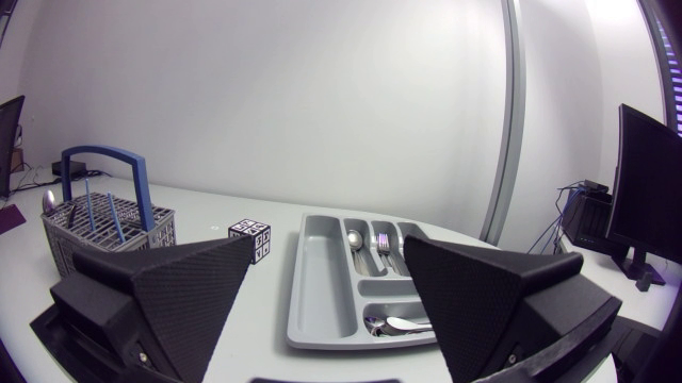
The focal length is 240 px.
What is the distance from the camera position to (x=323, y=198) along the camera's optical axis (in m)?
0.826

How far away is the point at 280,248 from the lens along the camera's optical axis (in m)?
0.491

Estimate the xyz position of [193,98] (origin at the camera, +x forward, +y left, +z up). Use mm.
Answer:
(725, 488, 287)

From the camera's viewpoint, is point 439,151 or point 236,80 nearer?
point 236,80

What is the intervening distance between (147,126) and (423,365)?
3.518ft

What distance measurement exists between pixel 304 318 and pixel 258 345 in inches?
3.14

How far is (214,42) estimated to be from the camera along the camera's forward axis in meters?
0.685

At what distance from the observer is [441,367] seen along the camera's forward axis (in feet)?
0.686

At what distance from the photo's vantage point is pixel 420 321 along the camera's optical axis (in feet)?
0.960

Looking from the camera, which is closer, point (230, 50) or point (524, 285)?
point (524, 285)

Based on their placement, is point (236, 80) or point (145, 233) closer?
point (145, 233)

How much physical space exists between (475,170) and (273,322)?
0.876m

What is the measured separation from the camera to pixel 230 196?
0.809 meters

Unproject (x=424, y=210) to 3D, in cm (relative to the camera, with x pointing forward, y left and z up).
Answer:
(85.4, -34.8, -11.5)

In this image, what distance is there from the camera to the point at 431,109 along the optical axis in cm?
77.7

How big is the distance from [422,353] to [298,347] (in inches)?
6.26

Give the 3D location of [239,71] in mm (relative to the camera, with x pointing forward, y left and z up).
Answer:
(718, 310, 363)

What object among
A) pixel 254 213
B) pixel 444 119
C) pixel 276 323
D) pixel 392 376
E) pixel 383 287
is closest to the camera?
pixel 392 376

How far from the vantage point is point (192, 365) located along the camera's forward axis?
45 mm

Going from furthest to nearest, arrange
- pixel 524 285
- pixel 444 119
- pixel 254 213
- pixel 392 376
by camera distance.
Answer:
pixel 444 119
pixel 254 213
pixel 392 376
pixel 524 285

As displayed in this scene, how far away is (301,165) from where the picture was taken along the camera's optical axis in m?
0.798

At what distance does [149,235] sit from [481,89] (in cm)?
105.2

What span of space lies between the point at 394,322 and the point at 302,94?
0.689 m
